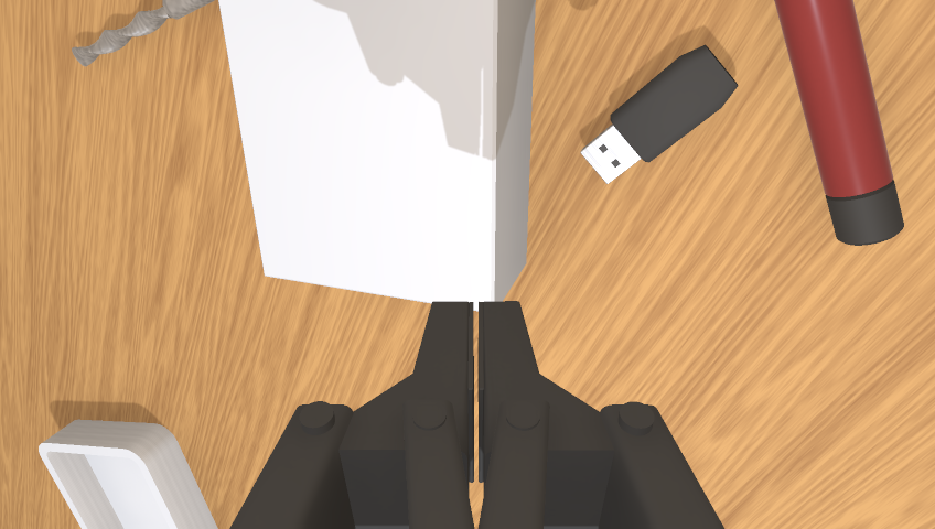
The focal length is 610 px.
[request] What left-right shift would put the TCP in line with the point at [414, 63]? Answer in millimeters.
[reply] left by 15 millimeters
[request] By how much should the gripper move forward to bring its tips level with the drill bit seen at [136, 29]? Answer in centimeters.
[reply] approximately 12.8 centimeters
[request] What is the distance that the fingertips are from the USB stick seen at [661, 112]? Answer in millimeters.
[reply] approximately 85 millimeters
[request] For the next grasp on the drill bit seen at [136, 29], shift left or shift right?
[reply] left
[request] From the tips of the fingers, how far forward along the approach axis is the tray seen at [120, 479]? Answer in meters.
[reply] approximately 0.113 meters
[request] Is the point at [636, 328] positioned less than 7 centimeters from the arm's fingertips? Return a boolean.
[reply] false
